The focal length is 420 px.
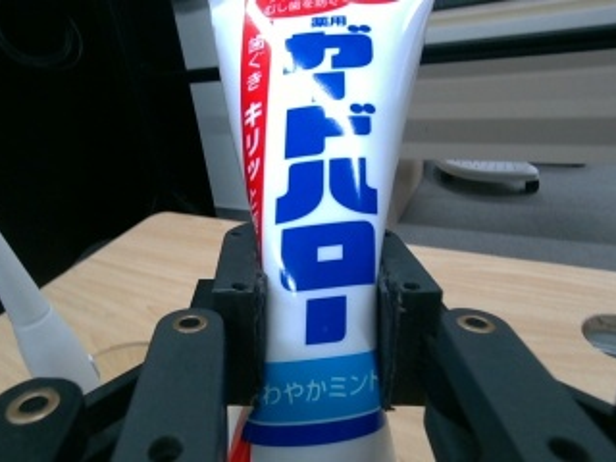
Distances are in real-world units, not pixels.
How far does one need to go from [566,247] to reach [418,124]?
0.65 metres

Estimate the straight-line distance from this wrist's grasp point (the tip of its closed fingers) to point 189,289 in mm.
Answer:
351

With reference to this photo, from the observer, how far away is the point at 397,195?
1.70 meters

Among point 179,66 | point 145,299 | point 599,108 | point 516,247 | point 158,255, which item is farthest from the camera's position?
point 516,247

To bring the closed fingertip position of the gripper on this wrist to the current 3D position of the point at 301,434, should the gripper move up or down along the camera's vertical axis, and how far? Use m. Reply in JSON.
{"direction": "down", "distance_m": 0.033}

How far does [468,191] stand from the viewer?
1.89 meters

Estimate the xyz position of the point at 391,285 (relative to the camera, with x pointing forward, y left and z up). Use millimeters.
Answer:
(81, -16, -10)

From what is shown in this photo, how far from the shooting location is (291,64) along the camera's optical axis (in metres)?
0.09

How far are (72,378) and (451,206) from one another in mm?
1766

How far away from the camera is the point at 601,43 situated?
84.3 centimetres

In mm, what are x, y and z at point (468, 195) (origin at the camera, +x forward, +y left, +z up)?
(1865, -685, 153)

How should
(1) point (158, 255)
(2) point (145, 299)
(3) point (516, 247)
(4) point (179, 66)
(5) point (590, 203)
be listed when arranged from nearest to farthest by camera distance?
1. (2) point (145, 299)
2. (1) point (158, 255)
3. (4) point (179, 66)
4. (3) point (516, 247)
5. (5) point (590, 203)

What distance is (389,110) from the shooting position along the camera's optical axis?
91 mm

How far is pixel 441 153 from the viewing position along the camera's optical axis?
138.3 cm

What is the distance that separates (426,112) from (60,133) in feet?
3.85

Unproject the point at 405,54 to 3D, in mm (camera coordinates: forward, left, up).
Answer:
(93, -21, 38)

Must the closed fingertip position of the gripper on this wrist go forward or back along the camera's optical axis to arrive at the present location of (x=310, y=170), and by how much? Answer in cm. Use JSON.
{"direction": "back", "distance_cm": 2.5}

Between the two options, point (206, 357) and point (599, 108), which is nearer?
point (206, 357)

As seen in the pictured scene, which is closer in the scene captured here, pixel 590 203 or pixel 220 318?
pixel 220 318

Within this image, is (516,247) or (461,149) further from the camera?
(516,247)

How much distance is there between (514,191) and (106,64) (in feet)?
5.42

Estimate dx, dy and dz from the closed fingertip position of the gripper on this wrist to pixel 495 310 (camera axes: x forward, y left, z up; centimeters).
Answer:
(24.8, -15.6, -6.0)

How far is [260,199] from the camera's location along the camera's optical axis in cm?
8.8

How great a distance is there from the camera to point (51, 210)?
4.355 ft

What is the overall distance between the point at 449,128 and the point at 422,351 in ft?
4.47

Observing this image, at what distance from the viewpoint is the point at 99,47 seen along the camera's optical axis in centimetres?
127.3
